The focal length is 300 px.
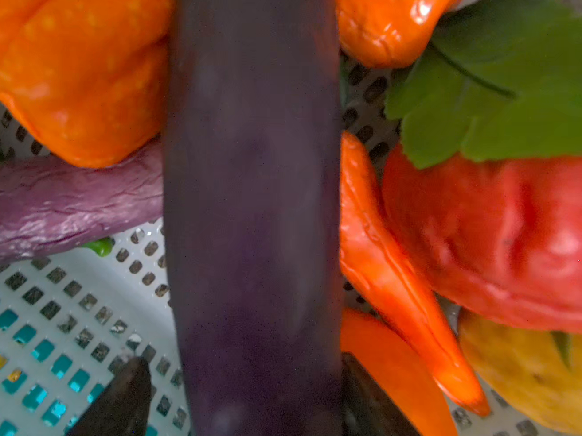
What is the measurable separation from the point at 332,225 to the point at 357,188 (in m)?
0.040

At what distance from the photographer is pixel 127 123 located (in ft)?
0.264

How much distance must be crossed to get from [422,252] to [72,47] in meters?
0.106

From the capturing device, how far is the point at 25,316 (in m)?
0.121

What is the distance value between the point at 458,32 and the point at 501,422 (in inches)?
6.09

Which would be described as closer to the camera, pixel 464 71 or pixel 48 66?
pixel 48 66

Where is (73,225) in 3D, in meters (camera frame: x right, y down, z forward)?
(-0.081, 0.003, 0.100)

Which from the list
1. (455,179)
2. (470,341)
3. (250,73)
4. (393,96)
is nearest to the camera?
(250,73)

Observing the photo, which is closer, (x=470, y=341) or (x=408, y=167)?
(x=408, y=167)

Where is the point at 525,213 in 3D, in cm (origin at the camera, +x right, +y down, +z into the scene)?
(4.9, -0.1, 7.2)

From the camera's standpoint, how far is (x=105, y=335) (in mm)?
142

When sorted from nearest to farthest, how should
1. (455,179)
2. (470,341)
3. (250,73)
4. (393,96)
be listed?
(250,73) → (455,179) → (393,96) → (470,341)

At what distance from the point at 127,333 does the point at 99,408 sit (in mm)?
97

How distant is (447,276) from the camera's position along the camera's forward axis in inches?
3.52

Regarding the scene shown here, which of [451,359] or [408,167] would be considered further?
[451,359]

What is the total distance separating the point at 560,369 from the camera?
0.107m

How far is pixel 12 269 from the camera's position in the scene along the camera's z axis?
12.4cm

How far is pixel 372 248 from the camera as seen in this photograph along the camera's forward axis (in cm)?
11.6

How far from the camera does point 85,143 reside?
2.99 inches

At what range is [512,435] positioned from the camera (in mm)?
151

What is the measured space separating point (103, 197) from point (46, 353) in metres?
0.082

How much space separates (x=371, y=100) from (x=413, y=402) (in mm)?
105

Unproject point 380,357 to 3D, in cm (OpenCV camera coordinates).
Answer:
(3.1, 4.7, 11.9)
